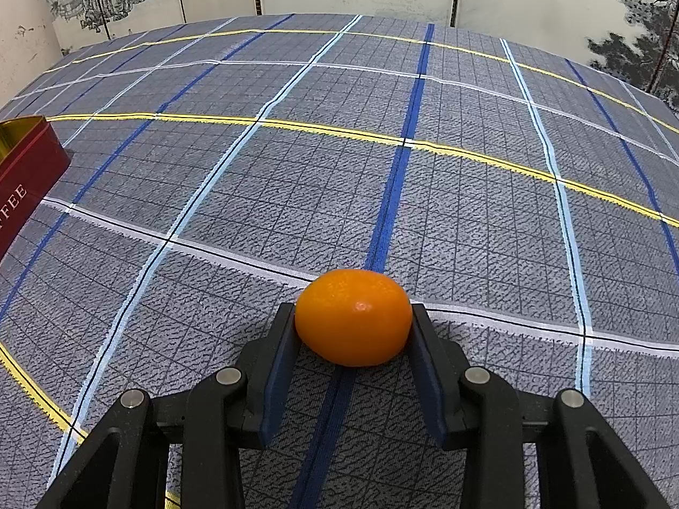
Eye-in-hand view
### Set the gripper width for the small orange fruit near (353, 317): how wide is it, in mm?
About 37 millimetres

